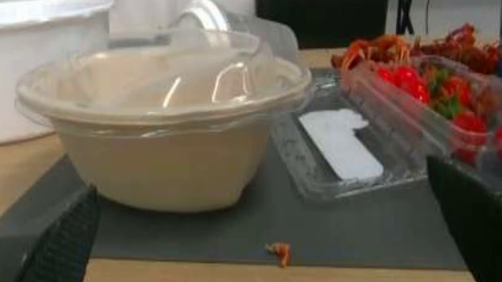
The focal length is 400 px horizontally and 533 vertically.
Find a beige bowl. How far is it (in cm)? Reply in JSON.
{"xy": [161, 127], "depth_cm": 20.2}
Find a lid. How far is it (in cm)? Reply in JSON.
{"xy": [188, 90], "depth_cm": 22.4}
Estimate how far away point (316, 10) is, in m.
0.673
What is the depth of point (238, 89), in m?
0.228
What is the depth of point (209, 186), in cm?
23.9
